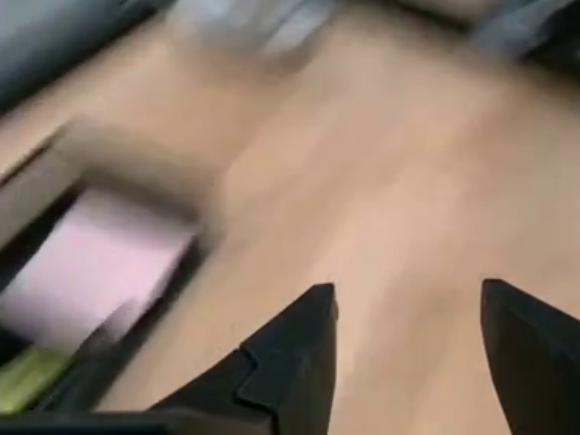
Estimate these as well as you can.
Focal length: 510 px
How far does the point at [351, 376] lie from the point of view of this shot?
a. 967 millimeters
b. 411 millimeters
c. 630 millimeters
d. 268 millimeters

d

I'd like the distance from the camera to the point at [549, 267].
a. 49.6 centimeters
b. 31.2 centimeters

b

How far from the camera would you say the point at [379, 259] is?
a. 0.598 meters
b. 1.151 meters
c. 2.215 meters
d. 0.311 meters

d

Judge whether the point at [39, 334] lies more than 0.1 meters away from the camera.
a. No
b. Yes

b

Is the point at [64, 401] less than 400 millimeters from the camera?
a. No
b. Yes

b

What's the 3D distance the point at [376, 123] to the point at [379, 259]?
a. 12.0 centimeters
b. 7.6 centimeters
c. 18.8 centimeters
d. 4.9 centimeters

a

